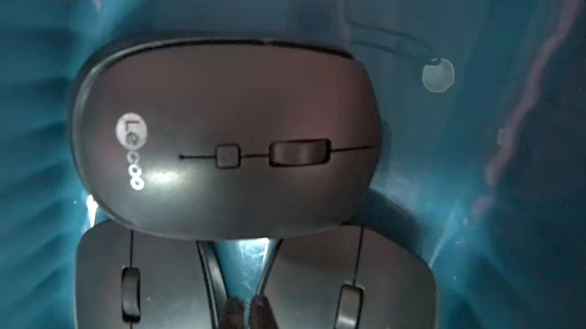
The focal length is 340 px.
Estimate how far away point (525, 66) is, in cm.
9.7
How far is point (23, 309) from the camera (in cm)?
13.0
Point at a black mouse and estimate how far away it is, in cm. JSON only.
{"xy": [224, 137], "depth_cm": 8.9}
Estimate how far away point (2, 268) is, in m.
0.117
